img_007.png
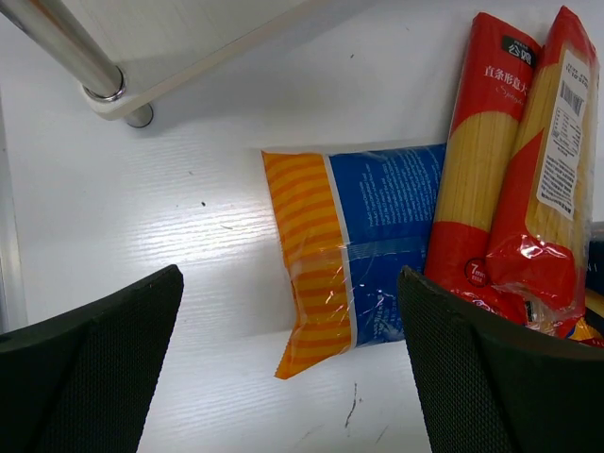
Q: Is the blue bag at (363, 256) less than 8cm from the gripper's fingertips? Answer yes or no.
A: No
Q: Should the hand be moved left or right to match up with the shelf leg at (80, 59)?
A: Left
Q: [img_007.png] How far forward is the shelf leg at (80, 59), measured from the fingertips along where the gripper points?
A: 12.0cm
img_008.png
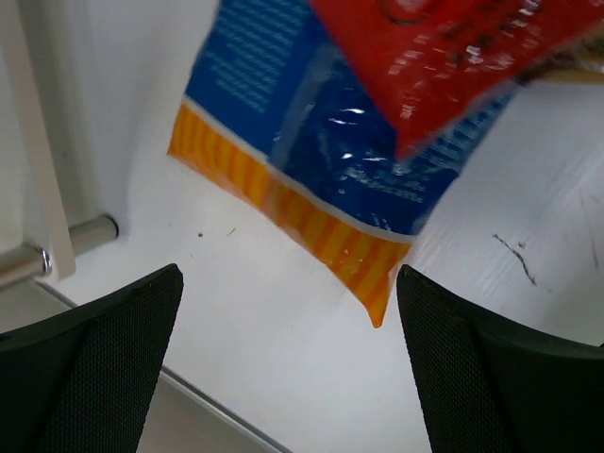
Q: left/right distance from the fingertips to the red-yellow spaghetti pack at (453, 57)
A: Right by 5.8cm
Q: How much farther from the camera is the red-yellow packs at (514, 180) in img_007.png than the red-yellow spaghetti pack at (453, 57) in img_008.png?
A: 14.4cm
